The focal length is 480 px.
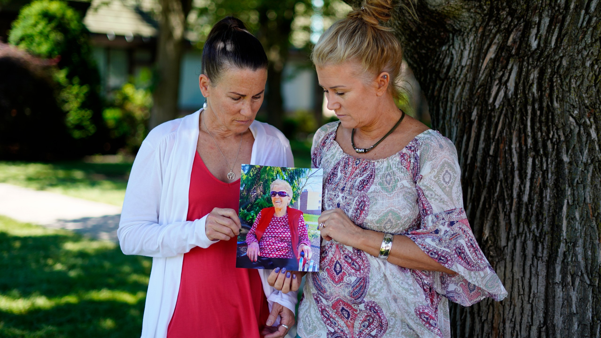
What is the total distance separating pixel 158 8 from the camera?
1518 cm

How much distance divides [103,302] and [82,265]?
1147 mm

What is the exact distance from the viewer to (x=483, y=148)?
2.76 metres

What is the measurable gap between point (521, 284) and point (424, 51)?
1.47 metres

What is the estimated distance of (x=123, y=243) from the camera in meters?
2.30

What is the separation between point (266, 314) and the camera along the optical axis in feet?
8.21

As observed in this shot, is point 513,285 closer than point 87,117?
Yes

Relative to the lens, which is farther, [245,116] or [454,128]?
[454,128]

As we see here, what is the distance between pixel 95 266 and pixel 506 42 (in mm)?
5150

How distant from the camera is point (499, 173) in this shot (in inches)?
106

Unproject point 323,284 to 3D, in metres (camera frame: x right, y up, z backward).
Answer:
(0.11, -0.54, -2.23)

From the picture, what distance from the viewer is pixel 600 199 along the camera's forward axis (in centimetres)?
242

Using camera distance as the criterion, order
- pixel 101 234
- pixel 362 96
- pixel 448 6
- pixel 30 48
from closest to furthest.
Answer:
pixel 362 96, pixel 448 6, pixel 101 234, pixel 30 48

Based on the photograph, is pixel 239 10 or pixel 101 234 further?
pixel 239 10

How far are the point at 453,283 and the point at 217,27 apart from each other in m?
1.69

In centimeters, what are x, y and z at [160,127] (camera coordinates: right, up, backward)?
(-70, 21, -239)

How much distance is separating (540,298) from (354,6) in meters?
1.91

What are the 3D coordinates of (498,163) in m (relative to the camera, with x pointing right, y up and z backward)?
(1.12, 0.03, -2.71)

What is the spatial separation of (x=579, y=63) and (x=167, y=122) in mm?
2120

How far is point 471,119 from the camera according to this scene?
2.81 m

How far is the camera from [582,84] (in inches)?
95.3

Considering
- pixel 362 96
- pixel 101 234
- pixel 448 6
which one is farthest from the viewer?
pixel 101 234

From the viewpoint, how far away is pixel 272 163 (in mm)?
2559
